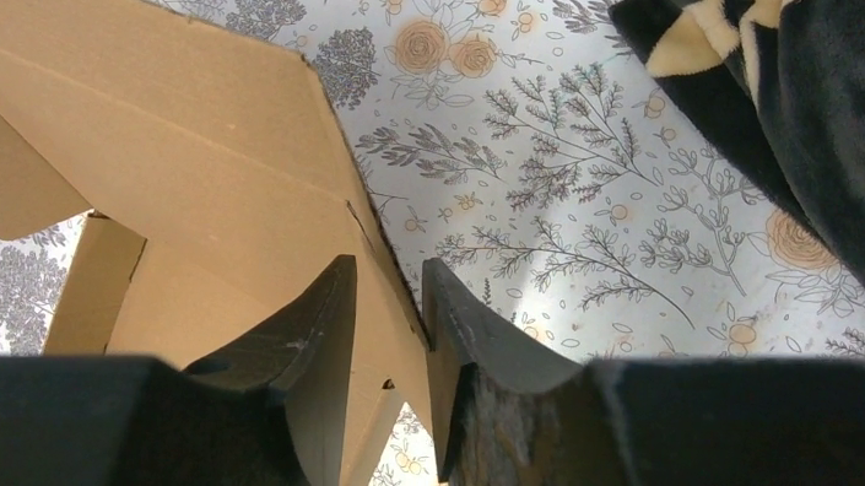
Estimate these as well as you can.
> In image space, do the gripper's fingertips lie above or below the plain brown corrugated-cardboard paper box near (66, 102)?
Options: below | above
below
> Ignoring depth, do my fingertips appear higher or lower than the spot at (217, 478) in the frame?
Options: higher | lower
higher
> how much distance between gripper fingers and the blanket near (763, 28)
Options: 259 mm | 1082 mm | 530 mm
259 mm
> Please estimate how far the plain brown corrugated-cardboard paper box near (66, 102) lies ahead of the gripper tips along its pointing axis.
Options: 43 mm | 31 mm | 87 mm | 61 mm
87 mm
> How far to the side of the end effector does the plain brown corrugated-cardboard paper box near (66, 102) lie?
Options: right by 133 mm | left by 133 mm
left by 133 mm
